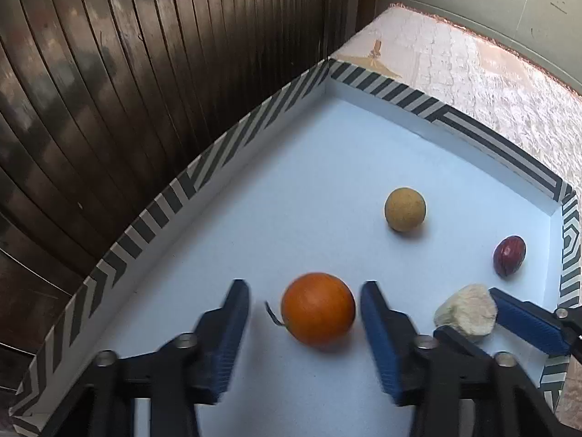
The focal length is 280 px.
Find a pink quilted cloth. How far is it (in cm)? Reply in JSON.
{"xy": [435, 56], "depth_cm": 29.9}
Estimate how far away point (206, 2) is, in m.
0.213
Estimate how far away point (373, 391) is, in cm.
11.5
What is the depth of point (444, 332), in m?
0.109
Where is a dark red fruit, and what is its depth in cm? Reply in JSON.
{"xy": [509, 253], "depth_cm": 13.4}
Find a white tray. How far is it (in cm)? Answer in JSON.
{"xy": [305, 436], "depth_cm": 10.4}
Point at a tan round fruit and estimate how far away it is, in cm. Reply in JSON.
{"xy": [405, 208], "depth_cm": 14.4}
